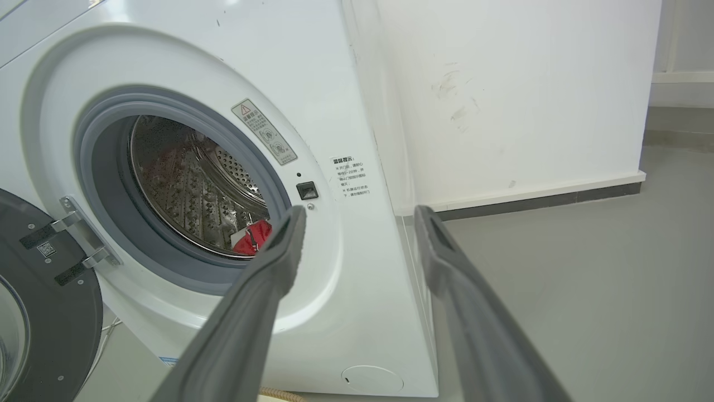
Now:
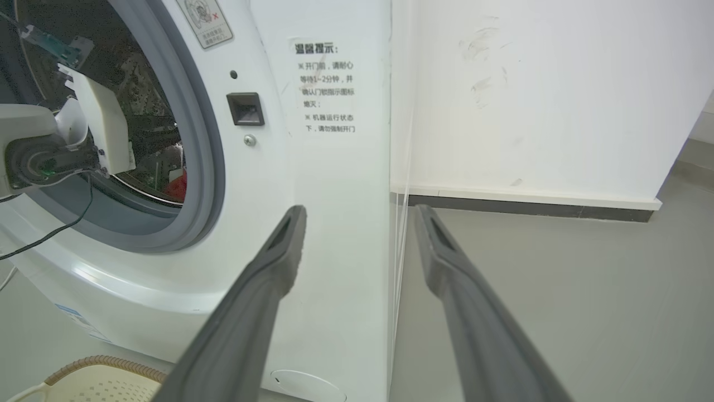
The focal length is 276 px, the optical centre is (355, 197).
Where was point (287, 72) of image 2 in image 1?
[330, 172]
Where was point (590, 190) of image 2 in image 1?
[577, 177]
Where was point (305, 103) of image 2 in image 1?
[342, 184]
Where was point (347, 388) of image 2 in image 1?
[402, 372]
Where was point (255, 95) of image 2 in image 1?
[312, 182]
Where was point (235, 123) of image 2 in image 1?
[302, 198]
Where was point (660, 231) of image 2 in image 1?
[652, 198]
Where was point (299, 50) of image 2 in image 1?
[335, 162]
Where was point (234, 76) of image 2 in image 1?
[299, 175]
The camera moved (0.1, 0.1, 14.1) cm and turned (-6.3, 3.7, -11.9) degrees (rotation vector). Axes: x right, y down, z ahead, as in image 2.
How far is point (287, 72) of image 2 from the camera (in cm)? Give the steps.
Match in image 1: (330, 172)
Lens distortion: small
Without the rotation = (330, 172) rotated by (6.3, -3.7, 11.9) degrees = (320, 134)
Shift in y = 134 - 72 = 62 px
Pixels from centre = 134 - 197 = -63 px
Depth = (focal length * move down - pixels from centre * move ahead) / shift = (276 * 0.1 - (-63) * 14.1) / 62 = (27.6 - (-888.3)) / 62 = 915.9 / 62 = 14.8 cm
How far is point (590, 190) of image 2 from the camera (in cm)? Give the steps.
Match in image 1: (577, 177)
Lens distortion: small
Without the rotation = (577, 177) rotated by (6.3, -3.7, 11.9) degrees = (553, 191)
Shift in x = 553 - 590 = -37 px
Pixels from centre = 553 - 355 = 198 px
Depth = (focal length * move right - pixels from centre * move ahead) / shift = (276 * 0.1 - 198 * 14.1) / (-37) = (27.6 - 2791.8) / (-37) = -2764.2 / (-37) = 74.7 cm
